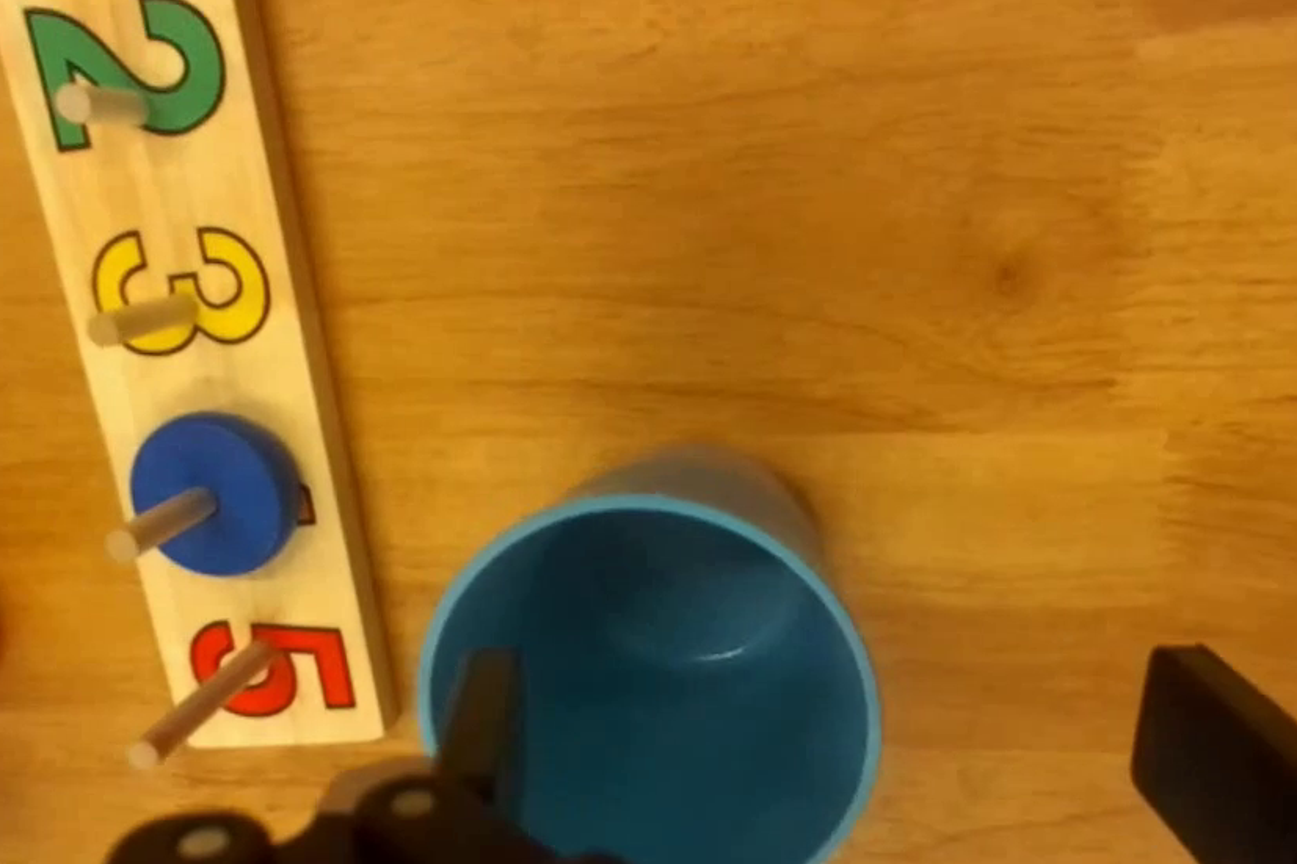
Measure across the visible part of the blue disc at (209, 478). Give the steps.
True size: about 3.8 cm
Edges: (171, 420), (265, 564)
Size in pixels = sqrt((265 - 171)^2 + (564 - 420)^2) = 172 px
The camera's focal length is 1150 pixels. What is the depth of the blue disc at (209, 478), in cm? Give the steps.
Distance from the camera = focal length * true size / size in pixels = 1150 * 3.8 / 172 = 25.4 cm
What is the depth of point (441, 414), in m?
0.267
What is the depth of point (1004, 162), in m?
0.231
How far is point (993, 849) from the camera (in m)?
0.284
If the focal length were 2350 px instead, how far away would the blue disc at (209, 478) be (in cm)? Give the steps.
Distance from the camera = focal length * true size / size in pixels = 2350 * 3.8 / 172 = 51.9 cm
